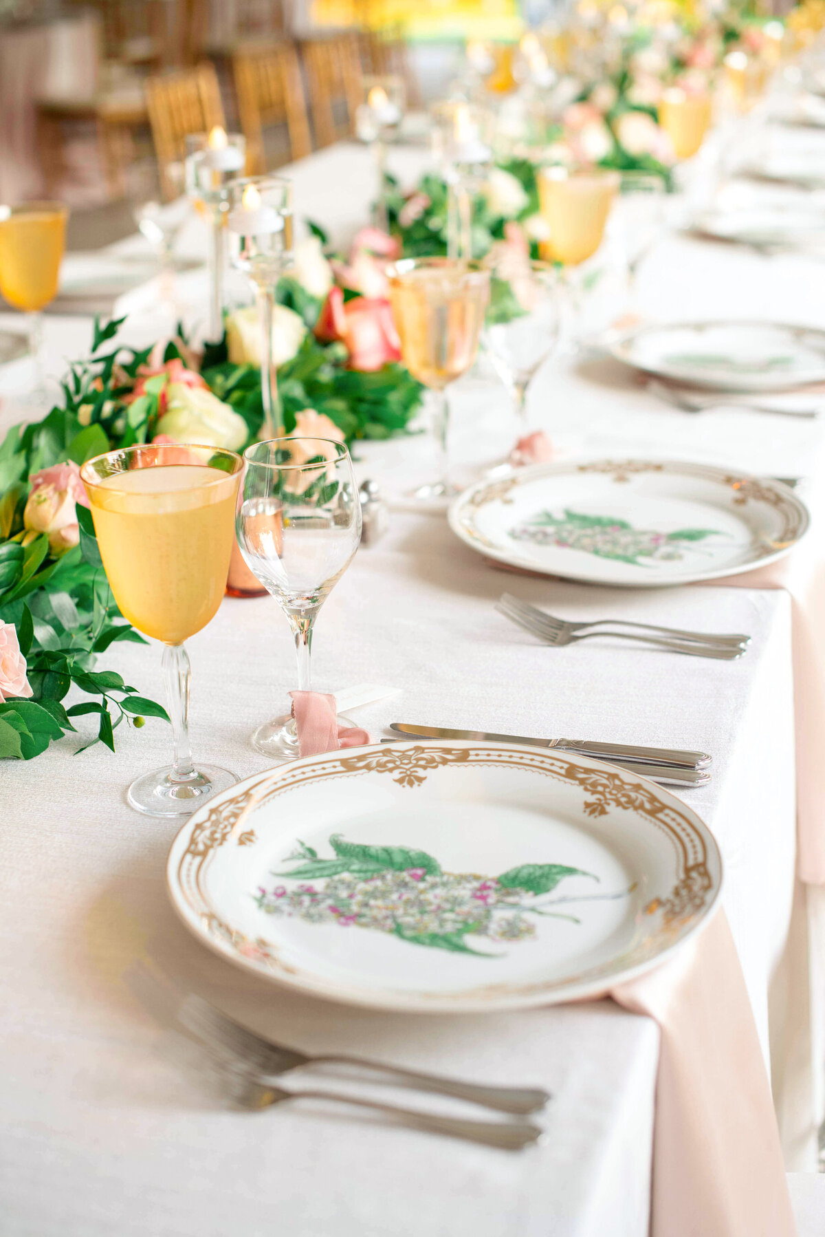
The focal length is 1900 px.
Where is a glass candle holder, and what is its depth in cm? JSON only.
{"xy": [262, 265], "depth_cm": 139.0}
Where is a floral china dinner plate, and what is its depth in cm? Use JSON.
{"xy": [445, 875], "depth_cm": 94.6}
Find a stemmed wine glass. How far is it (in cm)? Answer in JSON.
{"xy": [166, 578], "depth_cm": 99.4}
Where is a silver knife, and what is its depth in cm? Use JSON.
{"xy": [570, 746], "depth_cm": 107.0}
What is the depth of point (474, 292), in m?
1.377
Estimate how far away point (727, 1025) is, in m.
0.931
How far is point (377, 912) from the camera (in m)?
0.915
